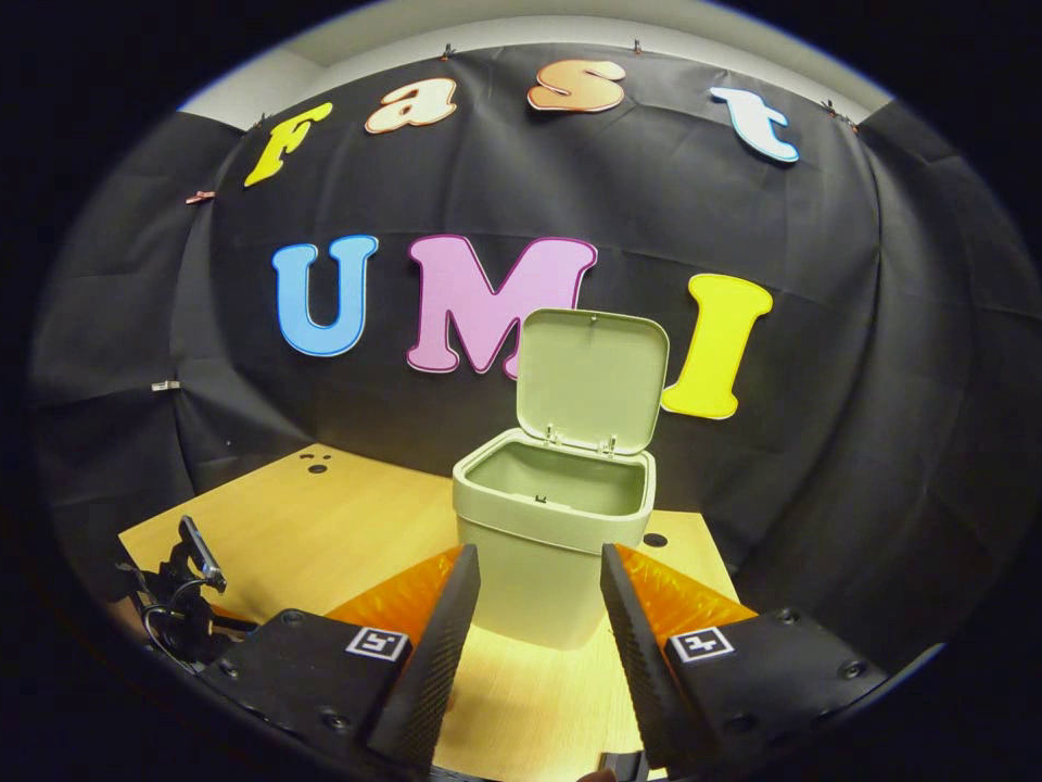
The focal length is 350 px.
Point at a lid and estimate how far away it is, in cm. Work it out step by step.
Location: (591, 362)
Edges: (518, 368), (661, 389)
Size in pixels = √((661 - 518)² + (389 - 368)²) = 145 px
Actual size ≈ 19.2 cm
Distance from the camera = focal length · actual size / size in pixels = 350 · 19.2 / 145 = 46.3 cm
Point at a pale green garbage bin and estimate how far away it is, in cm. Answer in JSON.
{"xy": [557, 481], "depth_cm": 51.4}
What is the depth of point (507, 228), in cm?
54.9
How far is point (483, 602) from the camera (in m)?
0.364
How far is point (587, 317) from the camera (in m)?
0.420
